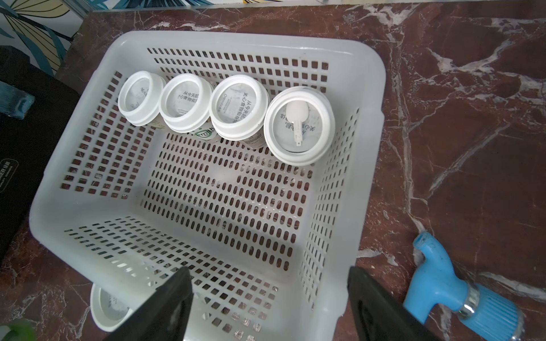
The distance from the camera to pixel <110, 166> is 0.28 m.
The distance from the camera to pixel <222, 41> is 0.21 m.
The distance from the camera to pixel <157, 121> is 0.27 m.
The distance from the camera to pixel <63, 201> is 0.25 m.
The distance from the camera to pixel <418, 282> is 0.19 m.
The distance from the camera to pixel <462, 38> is 0.25 m.
